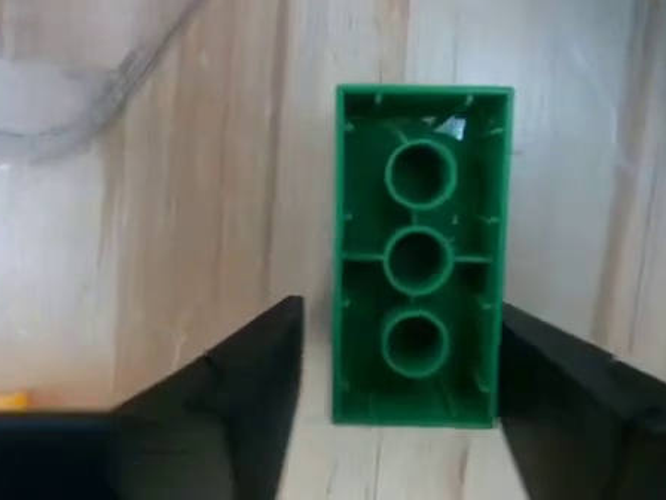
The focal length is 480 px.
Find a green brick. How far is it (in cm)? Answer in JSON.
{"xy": [422, 165], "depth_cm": 9.2}
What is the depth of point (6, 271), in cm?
11.5
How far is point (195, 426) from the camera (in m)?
0.052
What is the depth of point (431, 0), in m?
0.108
